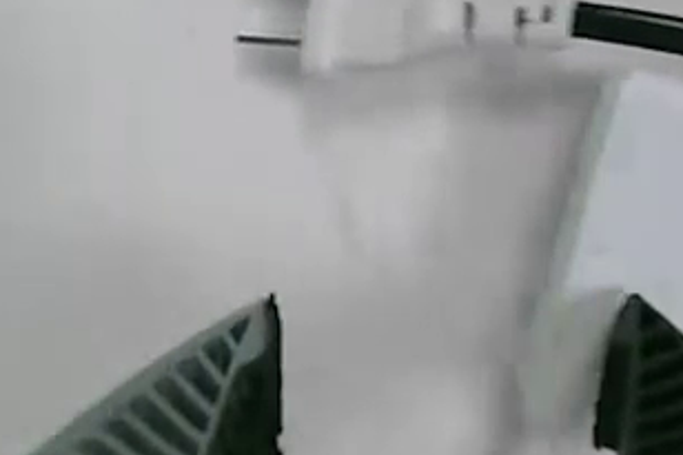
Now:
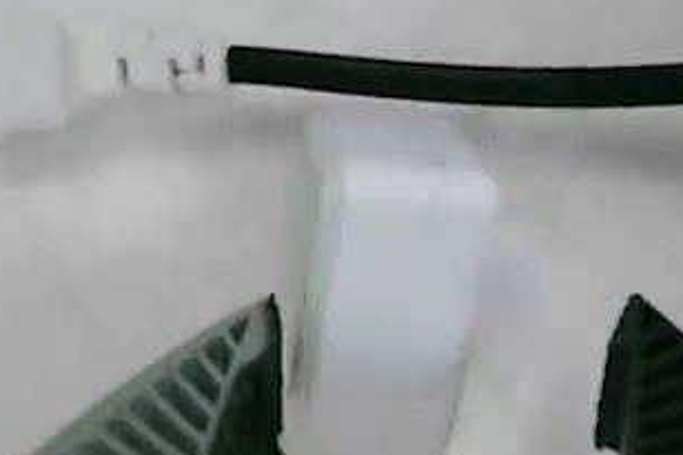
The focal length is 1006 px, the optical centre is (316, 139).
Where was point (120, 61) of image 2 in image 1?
[467, 5]
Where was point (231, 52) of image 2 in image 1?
[579, 6]
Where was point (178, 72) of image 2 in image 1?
[524, 21]
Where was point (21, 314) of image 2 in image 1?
[318, 252]
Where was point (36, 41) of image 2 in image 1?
out of view
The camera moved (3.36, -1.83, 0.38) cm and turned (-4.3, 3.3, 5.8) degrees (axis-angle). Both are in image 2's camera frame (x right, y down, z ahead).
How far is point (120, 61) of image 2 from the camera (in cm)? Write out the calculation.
Match in image 1: (467, 5)
Lens distortion: small
With the camera's turn undone = (467, 5) rotated by (4.3, -3.3, -5.8) degrees = (392, -83)
Disparity in x = 392 − 120 = 272 px
Pixels from centre = 392 − 316 = 76 px
Depth = (focal length × move right − pixels from centre × move ahead) / disparity = (1006 × 3.36 − 76 × 0.38) / 272 = (3380.16 − 28.88) / 272 = 3351.28 / 272 = 12.3 cm
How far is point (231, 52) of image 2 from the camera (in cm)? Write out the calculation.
Match in image 1: (579, 6)
Lens distortion: small
With the camera's turn undone = (579, 6) rotated by (4.3, -3.3, -5.8) degrees = (503, -93)
Disparity in x = 503 − 231 = 272 px
Pixels from centre = 503 − 316 = 187 px
Depth = (focal length × move right − pixels from centre × move ahead) / disparity = (1006 × 3.36 − 187 × 0.38) / 272 = (3380.16 − 71.06) / 272 = 3309.1 / 272 = 12.2 cm
